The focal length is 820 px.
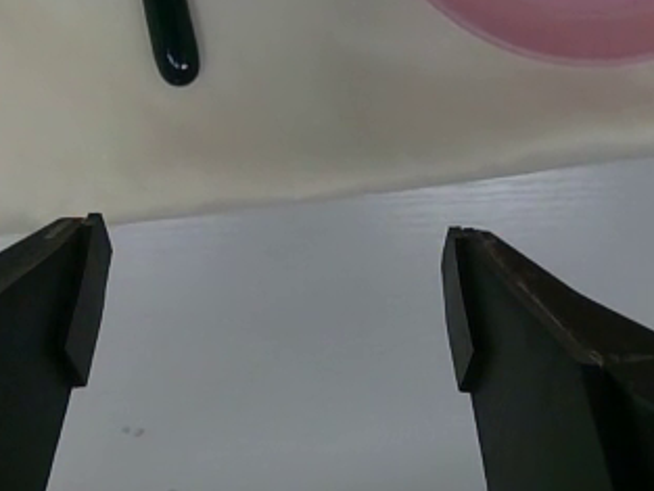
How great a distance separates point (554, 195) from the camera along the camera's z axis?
0.340 m

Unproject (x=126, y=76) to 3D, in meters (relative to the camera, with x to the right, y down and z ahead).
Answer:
(-0.070, -0.059, 0.278)

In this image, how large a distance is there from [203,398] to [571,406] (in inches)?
11.13

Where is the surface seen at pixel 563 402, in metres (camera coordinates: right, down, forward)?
(0.025, 0.017, 0.092)

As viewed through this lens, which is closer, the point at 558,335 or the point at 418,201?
the point at 558,335

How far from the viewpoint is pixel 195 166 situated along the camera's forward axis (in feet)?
0.983

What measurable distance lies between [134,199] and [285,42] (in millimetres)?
80

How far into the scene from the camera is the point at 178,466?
1.224ft

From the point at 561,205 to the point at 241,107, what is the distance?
0.141 meters

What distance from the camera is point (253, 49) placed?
282 millimetres

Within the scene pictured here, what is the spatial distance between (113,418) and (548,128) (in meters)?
0.215

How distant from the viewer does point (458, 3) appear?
285 mm

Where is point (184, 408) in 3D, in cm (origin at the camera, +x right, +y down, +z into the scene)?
(-6.1, 6.8, 35.7)

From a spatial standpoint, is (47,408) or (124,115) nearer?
(47,408)

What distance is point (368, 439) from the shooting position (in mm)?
386

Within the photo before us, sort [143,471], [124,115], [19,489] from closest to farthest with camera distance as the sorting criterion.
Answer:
[19,489], [124,115], [143,471]

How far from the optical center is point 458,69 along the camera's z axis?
30.0 cm

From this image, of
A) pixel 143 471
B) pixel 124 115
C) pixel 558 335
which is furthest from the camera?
pixel 143 471

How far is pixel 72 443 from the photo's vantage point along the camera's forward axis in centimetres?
35.5

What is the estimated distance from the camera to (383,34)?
289mm

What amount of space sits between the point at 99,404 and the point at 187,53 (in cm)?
15.8

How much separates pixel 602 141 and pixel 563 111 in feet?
0.074

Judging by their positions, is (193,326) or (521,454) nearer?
(521,454)
